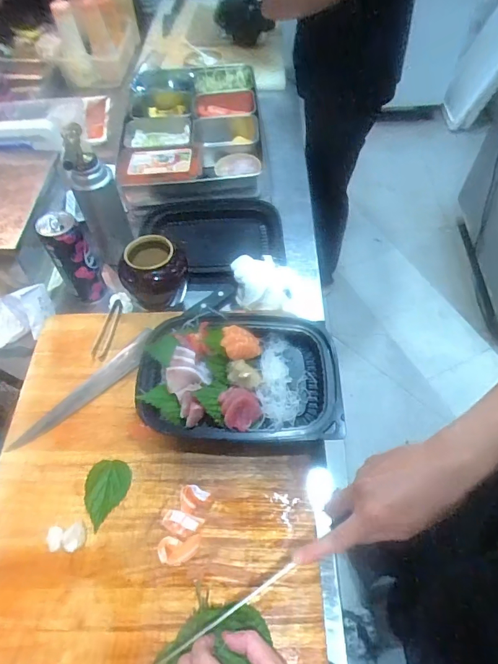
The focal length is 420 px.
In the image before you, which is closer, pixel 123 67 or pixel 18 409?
pixel 18 409

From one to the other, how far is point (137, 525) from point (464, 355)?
1353 mm

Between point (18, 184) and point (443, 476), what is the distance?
2.339 feet

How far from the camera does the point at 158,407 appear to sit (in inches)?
20.03

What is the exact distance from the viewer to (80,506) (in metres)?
0.47

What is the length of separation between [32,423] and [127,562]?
0.717 feet

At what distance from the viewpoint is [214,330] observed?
0.57 m

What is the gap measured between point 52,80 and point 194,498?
103.5 centimetres

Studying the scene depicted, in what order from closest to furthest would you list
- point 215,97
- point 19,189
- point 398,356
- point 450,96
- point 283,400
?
point 283,400 < point 19,189 < point 215,97 < point 398,356 < point 450,96

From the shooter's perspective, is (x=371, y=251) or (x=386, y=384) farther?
(x=371, y=251)

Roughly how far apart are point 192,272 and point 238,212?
0.505ft

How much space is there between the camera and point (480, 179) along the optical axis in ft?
5.06

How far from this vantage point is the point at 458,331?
62.37 inches

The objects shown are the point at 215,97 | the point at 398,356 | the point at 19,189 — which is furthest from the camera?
the point at 398,356

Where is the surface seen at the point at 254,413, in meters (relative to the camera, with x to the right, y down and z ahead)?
(0.007, 0.100, 0.514)

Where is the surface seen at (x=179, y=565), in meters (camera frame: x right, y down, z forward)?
(-0.072, 0.245, 0.438)

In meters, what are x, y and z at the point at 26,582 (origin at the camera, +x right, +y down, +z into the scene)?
(-0.231, 0.260, 0.433)

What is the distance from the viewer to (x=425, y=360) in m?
1.50

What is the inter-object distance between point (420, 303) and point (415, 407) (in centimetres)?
50.9

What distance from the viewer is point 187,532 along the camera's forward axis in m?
0.45

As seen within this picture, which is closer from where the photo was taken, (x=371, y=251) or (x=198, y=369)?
(x=198, y=369)

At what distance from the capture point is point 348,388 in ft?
4.74

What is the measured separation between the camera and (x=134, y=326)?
1.987 ft
